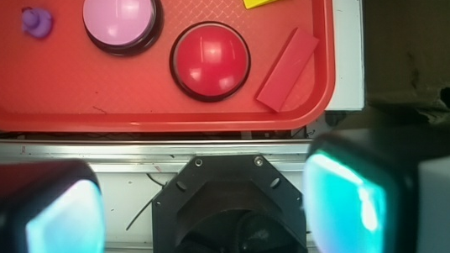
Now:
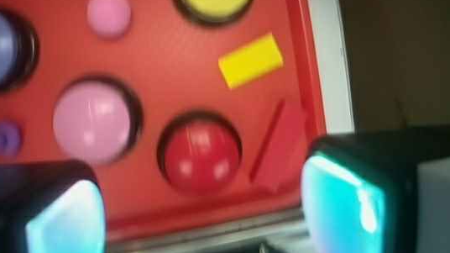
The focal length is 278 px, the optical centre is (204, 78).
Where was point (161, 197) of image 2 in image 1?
[167, 101]
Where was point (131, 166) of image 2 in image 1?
[145, 65]
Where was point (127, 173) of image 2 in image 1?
[139, 72]
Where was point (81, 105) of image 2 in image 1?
out of view
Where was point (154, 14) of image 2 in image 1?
out of view
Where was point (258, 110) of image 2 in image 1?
[270, 33]
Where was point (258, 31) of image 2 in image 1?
out of view
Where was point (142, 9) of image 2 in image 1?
out of view
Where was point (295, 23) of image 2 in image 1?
out of view
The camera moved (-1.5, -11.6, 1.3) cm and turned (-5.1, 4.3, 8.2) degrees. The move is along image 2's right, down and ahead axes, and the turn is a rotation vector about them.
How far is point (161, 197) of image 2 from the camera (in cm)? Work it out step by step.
In image 1: (167, 101)
Lens distortion: small
Corrected for the turn = (167, 101) rotated by (5.1, -4.3, -8.2) degrees = (148, 83)
Disparity in y = 83 - 197 = -114 px
Pixels from centre = 83 - 78 = 5 px
Depth = (focal length × move down - pixels from centre × move ahead) / disparity = (278 × (-11.6) - 5 × 1.3) / (-114) = (-3224.8 - 6.5) / (-114) = -3231.3 / (-114) = 28.3 cm
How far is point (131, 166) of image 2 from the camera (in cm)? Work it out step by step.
In image 1: (145, 65)
Lens distortion: small
Corrected for the turn = (145, 65) rotated by (5.1, -4.3, -8.2) degrees = (119, 50)
Disparity in y = 50 - 166 = -116 px
Pixels from centre = 50 - 78 = -28 px
Depth = (focal length × move down - pixels from centre × move ahead) / disparity = (278 × (-11.6) - (-28) × 1.3) / (-116) = (-3224.8 - (-36.4)) / (-116) = -3188.4 / (-116) = 27.5 cm
